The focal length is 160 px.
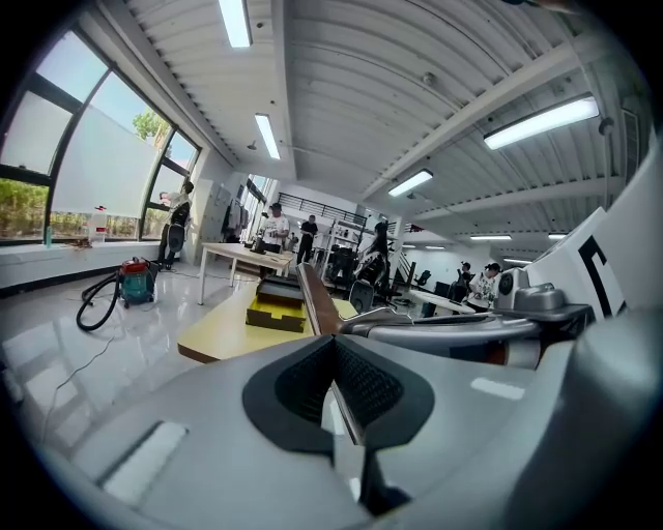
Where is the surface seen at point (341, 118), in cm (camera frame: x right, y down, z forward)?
(16.6, -592.4, 509.3)

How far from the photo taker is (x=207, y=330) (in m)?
0.985

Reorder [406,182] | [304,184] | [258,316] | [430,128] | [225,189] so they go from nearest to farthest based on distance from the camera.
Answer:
[258,316]
[430,128]
[406,182]
[225,189]
[304,184]

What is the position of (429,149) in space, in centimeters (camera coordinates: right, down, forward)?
(360.7, -442.0, 481.9)

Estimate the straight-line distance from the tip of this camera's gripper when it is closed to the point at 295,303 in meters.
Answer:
1.895

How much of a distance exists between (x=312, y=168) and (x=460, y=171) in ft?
29.775

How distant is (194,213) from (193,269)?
3347 millimetres

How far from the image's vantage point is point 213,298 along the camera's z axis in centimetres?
529.1

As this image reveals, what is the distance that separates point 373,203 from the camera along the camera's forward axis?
1311.8 cm

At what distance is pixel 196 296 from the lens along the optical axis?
4.838m

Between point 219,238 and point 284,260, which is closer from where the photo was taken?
point 284,260

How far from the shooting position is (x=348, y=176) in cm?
1004.3

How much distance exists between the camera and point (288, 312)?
5.738ft

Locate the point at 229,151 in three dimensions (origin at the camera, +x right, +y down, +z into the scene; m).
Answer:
(-7.809, -8.022, 8.593)

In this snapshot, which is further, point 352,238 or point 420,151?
point 352,238

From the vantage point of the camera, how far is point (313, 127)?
594.2cm

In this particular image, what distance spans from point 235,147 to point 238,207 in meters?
4.969

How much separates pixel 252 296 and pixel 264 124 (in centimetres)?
689.1

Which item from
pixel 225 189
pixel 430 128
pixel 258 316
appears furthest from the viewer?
pixel 225 189

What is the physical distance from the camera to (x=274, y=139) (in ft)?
18.987

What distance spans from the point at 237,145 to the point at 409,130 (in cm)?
1034.8

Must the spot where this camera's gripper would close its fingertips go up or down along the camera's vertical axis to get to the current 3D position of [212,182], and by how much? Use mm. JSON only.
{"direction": "up", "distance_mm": 4787}

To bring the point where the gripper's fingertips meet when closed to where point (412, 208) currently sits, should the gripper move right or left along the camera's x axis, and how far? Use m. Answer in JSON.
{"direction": "right", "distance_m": 6.606}

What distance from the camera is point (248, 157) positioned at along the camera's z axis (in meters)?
9.594

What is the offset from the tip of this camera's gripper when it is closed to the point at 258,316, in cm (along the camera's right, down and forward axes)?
(-72.2, 44.0, 117.9)

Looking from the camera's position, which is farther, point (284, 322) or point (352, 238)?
point (352, 238)

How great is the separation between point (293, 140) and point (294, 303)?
8.956 m
